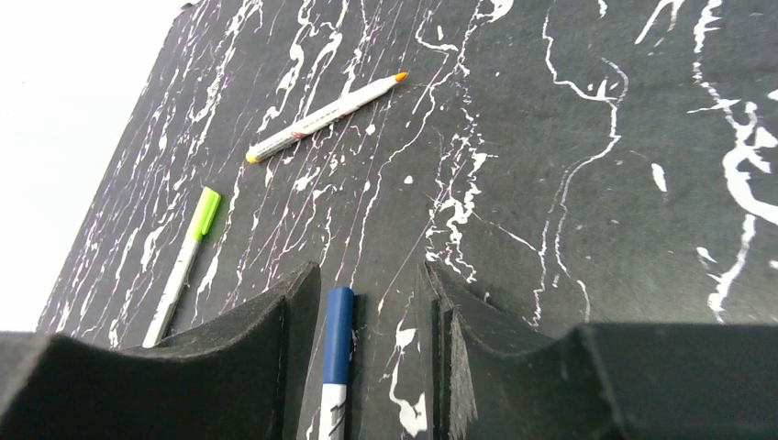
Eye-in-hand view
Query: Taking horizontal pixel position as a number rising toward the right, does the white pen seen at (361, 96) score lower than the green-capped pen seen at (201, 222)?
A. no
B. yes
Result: A.
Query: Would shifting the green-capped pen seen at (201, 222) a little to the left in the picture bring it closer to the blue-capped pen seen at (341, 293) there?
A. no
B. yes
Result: A.
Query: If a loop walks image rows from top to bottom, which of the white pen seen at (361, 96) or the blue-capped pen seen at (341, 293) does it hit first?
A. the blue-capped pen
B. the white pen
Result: B.
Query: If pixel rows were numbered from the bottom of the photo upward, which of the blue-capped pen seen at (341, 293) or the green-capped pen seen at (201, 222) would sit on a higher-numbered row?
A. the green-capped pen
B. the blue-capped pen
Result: A.
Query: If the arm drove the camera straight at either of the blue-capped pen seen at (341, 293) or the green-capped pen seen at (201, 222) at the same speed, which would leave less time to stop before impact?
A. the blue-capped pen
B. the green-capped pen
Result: A.
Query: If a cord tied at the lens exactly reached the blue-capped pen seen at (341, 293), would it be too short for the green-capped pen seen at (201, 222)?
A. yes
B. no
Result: A.
